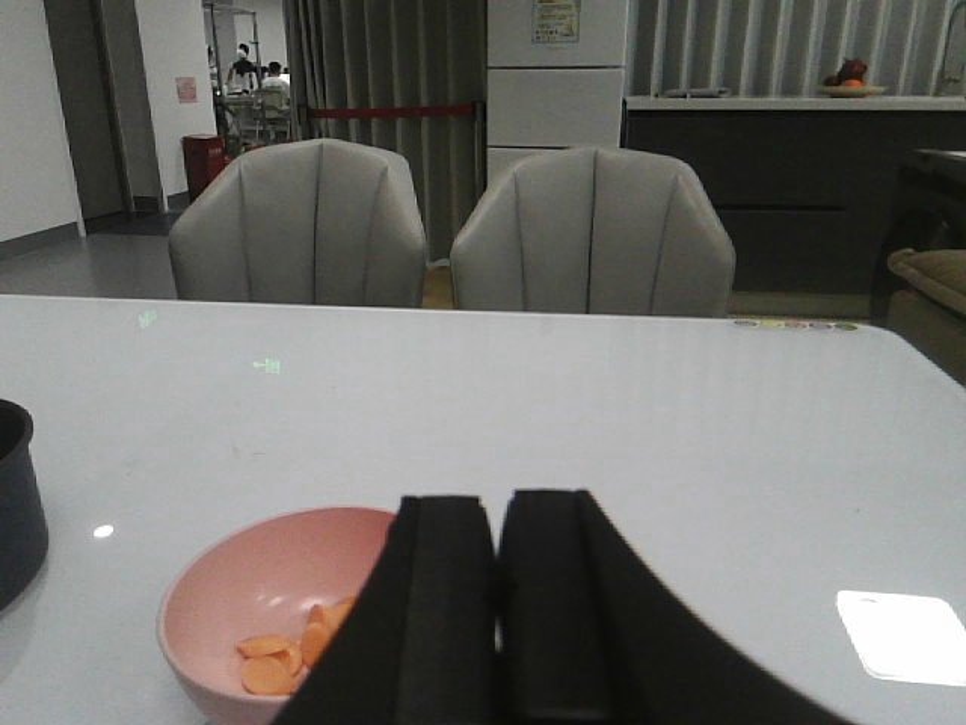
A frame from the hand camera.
I need to point straight at the bowl seen at [260, 580]. How much left/right, how much up/down?
[A] right 118 mm and down 180 mm
[B] left 118 mm and down 180 mm
[C] left 118 mm and up 180 mm
[D] right 118 mm and up 180 mm
-> B
By how much should the gripper move forward to bring its tips level with the bowl seen at [260, 580]?
[A] 222 mm
[B] 144 mm
-> A
